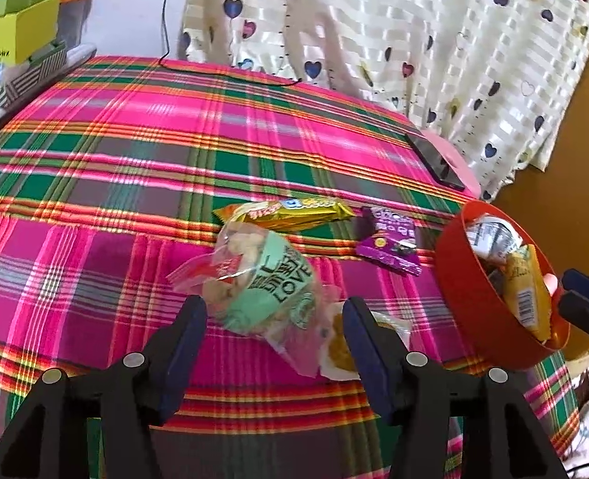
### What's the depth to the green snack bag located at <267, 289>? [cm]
around 15.9 cm

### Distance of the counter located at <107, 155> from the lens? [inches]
around 9.6 in

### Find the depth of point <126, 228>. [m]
around 0.200 m

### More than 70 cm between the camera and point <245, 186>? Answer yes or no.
no

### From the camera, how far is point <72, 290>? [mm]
around 153 mm

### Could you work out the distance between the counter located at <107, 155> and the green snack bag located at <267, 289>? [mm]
around 223 mm

